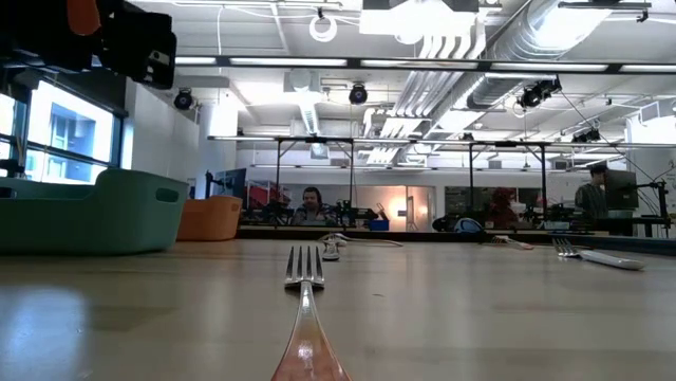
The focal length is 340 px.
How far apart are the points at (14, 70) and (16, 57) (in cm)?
12.0
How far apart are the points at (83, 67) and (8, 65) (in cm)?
6.7
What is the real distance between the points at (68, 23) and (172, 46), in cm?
12.5
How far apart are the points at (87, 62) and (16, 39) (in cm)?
6.7
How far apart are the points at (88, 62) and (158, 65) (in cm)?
6.5
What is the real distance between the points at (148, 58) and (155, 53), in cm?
0.9
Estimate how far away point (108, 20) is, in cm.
28.5
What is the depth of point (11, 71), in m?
0.356
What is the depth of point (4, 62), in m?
0.282
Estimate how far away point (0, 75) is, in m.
0.315
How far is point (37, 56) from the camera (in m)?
0.253
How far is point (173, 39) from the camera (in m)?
0.333
